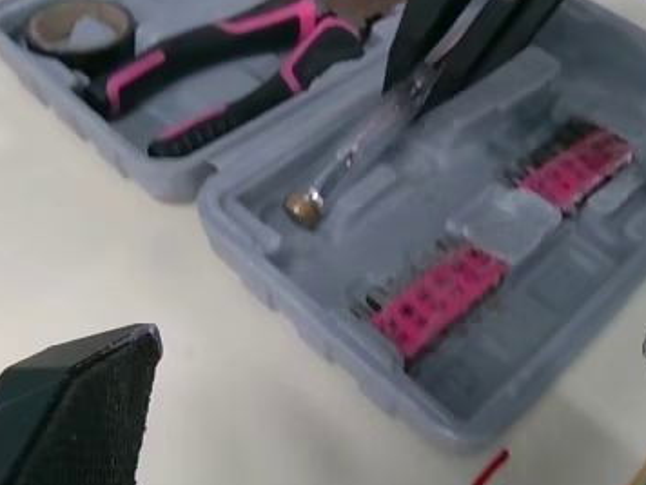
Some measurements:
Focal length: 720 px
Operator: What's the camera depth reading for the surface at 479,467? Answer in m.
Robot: 0.204 m.
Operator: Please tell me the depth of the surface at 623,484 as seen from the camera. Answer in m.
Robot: 0.206 m.
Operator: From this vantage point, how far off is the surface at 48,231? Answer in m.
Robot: 0.246 m.
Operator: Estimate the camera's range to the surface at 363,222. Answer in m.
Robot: 0.247 m.
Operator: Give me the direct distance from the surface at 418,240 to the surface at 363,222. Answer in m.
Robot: 0.020 m.
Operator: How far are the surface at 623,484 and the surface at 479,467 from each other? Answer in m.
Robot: 0.044 m.
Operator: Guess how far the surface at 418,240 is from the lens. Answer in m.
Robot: 0.244 m.
